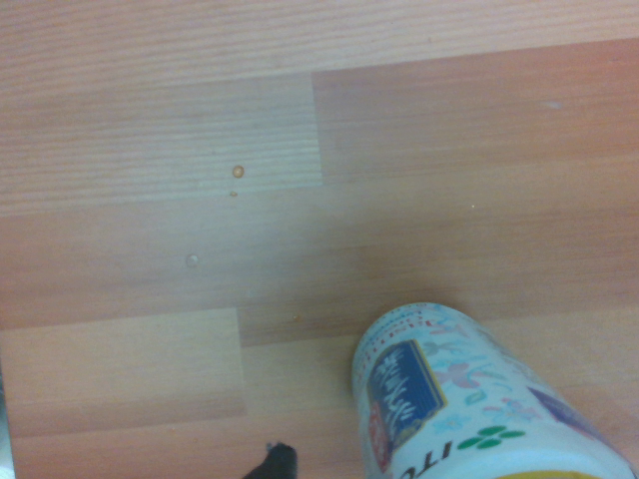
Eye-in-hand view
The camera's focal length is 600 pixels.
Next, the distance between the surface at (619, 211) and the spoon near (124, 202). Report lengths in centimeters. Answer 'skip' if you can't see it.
skip
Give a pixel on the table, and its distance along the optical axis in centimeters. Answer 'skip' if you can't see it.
(200, 200), 23.5cm
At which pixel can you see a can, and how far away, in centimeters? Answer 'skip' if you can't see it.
(470, 399), 12.3cm
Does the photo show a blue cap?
No.
